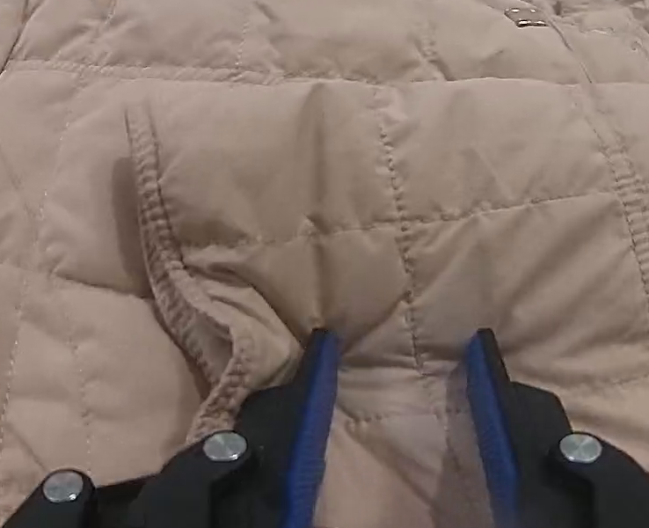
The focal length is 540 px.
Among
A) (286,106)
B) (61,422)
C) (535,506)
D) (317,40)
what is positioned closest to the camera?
(535,506)

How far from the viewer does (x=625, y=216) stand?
0.382 ft

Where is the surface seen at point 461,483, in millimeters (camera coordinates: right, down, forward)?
(26, 45, 100)

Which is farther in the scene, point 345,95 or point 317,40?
point 317,40

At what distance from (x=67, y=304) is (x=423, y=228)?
80mm

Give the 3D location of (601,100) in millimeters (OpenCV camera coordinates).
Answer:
(78, -46, 135)

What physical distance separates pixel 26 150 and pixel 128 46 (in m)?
0.044

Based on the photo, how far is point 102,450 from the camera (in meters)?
0.096

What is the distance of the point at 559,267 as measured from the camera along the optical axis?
112 millimetres

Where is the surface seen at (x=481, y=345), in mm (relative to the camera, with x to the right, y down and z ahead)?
(31, 17, 104)

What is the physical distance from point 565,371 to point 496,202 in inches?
1.62

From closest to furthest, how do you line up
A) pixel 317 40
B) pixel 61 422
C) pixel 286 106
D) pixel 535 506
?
pixel 535 506, pixel 61 422, pixel 286 106, pixel 317 40

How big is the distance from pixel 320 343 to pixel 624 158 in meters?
0.092

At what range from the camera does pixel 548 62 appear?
16.2 centimetres

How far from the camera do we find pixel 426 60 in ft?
0.505

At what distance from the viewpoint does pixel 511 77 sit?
6.13 inches

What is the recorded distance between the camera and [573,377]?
10.8 cm

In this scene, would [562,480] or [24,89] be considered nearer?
[562,480]

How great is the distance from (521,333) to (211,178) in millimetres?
74

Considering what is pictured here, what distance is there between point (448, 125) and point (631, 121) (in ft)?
0.191

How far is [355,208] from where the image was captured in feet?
0.375

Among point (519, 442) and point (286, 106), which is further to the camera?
point (286, 106)

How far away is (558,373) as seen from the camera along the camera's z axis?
0.356 feet
